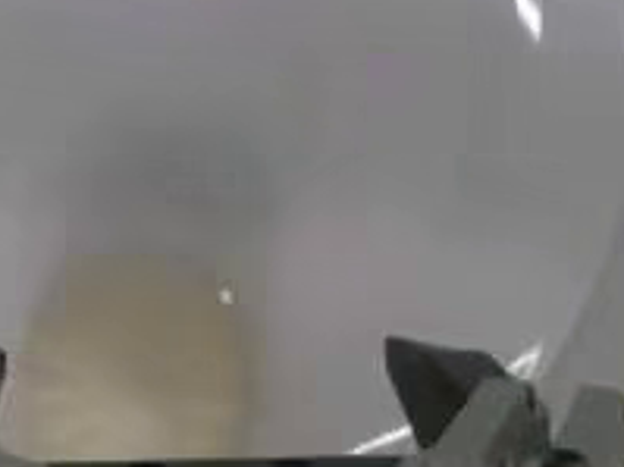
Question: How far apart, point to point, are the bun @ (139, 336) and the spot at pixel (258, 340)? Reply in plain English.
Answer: Roughly 0.045 metres in a straight line.

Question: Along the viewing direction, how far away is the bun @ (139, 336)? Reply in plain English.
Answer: Roughly 0.354 metres.

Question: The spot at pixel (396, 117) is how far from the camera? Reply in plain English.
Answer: It's roughly 0.374 metres from the lens.

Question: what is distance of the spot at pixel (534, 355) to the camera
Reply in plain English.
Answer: 0.392 metres from the camera.

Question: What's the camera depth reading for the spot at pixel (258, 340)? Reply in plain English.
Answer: Approximately 0.376 metres.

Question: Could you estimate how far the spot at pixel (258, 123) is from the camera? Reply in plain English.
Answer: It's 0.363 metres away.

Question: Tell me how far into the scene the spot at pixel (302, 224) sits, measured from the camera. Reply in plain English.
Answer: Looks like 0.374 metres.

